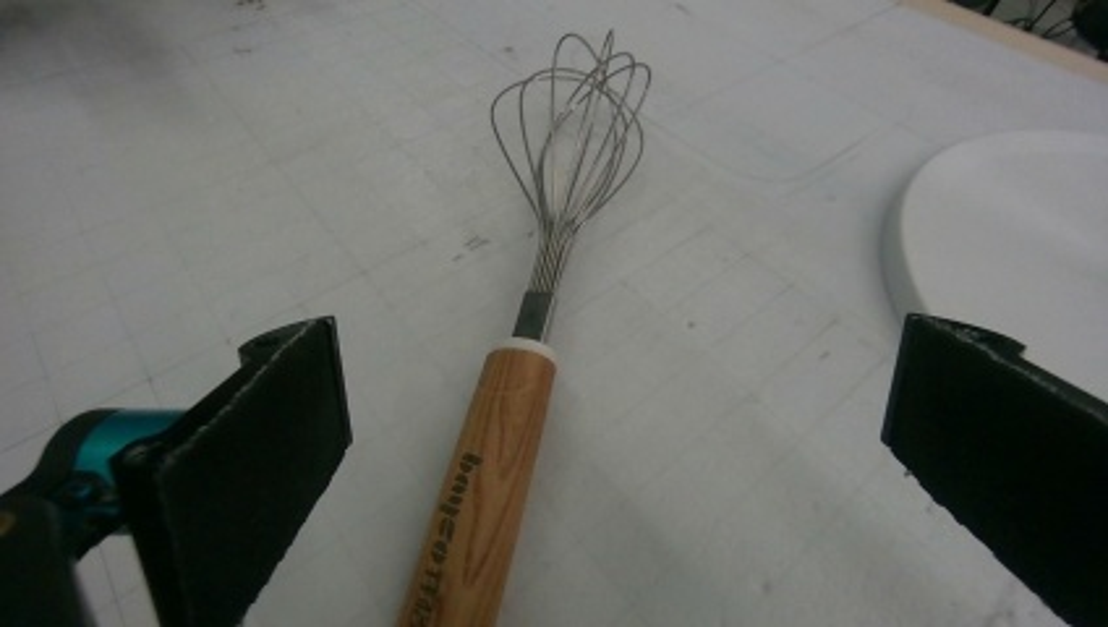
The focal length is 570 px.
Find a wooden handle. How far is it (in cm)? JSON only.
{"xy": [456, 589], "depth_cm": 12.1}
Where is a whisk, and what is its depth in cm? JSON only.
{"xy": [570, 121], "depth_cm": 26.6}
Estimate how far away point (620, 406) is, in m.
0.174
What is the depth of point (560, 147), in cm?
25.3
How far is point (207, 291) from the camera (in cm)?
19.4
